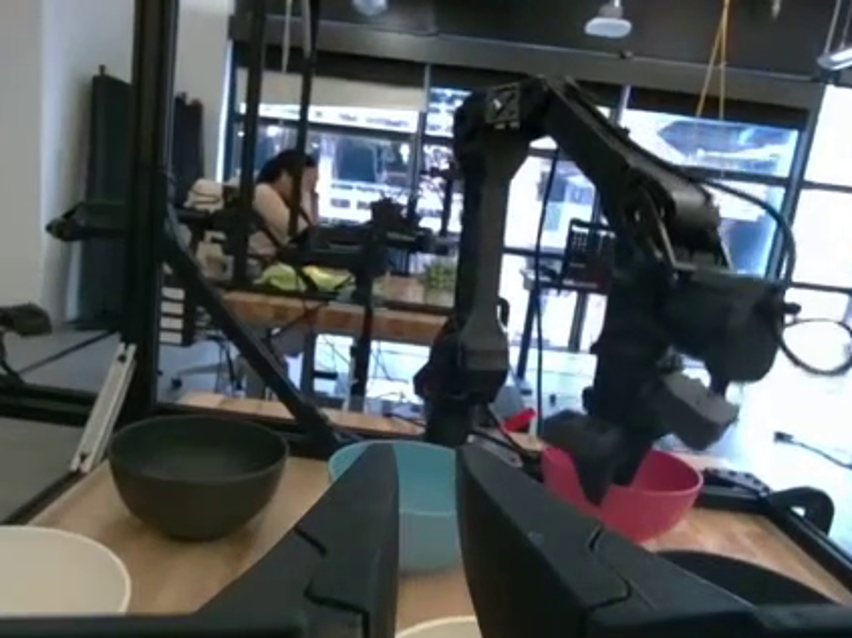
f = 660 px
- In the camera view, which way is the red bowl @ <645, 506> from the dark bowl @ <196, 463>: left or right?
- Right
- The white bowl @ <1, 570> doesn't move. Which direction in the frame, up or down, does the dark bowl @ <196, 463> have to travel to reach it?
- Down
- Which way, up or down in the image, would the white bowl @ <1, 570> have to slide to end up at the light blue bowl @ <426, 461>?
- Up
